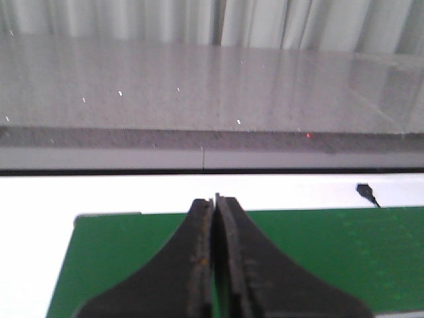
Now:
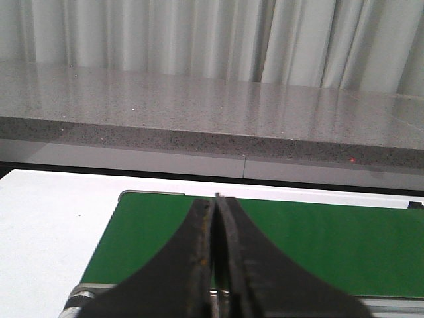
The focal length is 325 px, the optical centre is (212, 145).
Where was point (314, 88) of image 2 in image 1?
[275, 50]
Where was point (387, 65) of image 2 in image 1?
[346, 23]
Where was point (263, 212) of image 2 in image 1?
hidden
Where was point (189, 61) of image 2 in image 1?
[143, 24]
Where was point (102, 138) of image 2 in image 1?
[52, 141]
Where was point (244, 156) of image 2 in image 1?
[202, 148]
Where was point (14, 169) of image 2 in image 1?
out of view
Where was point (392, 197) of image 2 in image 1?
[341, 176]
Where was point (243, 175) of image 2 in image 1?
[203, 166]
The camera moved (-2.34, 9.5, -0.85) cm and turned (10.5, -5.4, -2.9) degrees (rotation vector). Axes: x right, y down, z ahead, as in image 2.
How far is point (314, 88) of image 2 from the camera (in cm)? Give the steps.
Match in image 1: (275, 50)
Lens distortion: small
With the camera's turn undone = (275, 50) rotated by (-10.5, 5.4, 2.9) degrees = (308, 115)
Disparity in y = 115 - 88 = 27 px
Pixels from centre = 115 - 145 = -30 px
Depth = (focal length * move down - pixels from centre * move ahead) / disparity = (325 * 9.5 - (-30) * (-0.85)) / 27 = (3087.5 - 25.5) / 27 = 3062 / 27 = 113.4 cm
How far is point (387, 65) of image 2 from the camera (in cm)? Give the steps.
Match in image 1: (346, 23)
Lens distortion: small
With the camera's turn undone = (346, 23) rotated by (-10.5, 5.4, 2.9) degrees = (380, 91)
Disparity in y = 91 - 65 = 26 px
Pixels from centre = 91 - 145 = -54 px
Depth = (focal length * move down - pixels from centre * move ahead) / disparity = (325 * 9.5 - (-54) * (-0.85)) / 26 = (3087.5 - 45.9) / 26 = 3041.6 / 26 = 117.0 cm
